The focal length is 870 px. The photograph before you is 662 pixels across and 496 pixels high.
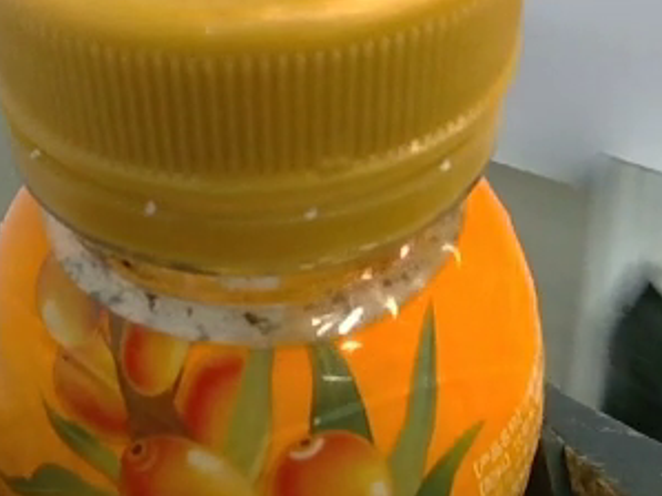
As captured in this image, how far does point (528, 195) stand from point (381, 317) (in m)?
0.79

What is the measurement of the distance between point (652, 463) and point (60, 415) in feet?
0.19

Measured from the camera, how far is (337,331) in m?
0.07

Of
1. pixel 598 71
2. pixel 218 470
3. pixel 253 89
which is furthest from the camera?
pixel 598 71

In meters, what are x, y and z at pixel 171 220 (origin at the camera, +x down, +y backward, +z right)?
(-0.002, -0.060, -0.011)

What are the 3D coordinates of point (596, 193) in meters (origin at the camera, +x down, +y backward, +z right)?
(-0.053, -0.856, 0.253)

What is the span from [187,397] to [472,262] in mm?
30

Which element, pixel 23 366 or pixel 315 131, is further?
pixel 23 366

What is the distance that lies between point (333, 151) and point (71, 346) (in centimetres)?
3.3

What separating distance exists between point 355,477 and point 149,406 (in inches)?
0.74

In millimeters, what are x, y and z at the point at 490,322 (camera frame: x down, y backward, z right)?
(7, -84, 15)

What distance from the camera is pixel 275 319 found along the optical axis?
0.229 ft

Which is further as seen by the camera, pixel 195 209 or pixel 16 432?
pixel 16 432

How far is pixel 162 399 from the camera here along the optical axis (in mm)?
72

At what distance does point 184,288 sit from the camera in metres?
0.07

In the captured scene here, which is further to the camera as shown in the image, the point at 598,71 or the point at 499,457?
the point at 598,71

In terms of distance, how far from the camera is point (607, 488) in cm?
8.2

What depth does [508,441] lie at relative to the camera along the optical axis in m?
0.09

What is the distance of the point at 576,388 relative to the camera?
683 millimetres

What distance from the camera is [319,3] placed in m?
0.05

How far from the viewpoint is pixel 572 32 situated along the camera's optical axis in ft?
2.64

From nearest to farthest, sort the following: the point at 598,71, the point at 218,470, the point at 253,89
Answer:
the point at 253,89 < the point at 218,470 < the point at 598,71
